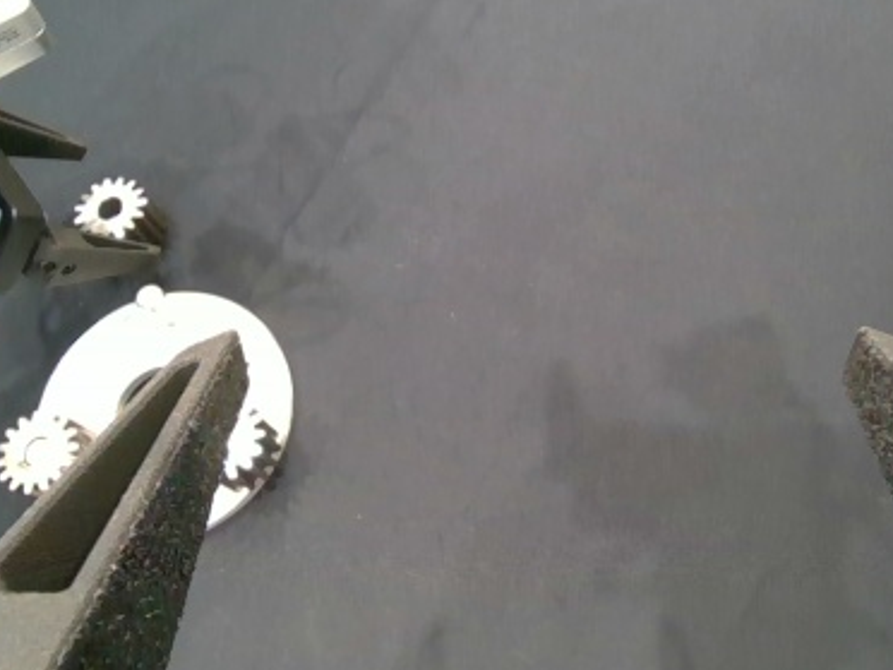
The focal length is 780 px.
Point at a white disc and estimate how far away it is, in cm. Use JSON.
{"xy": [140, 337], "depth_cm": 42.5}
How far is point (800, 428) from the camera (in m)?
0.381
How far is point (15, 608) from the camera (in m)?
0.074
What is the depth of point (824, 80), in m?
0.452
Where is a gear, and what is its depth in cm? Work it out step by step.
Location: (44, 440)
Edge pixels: (8, 483), (63, 420)
Size in the image = √((63 - 8)² + (483 - 420)²) = 84 px
True size ≈ 4.3 cm
Depth = focal length · true size / size in the image = 780 · 4.3 / 84 = 39.9 cm
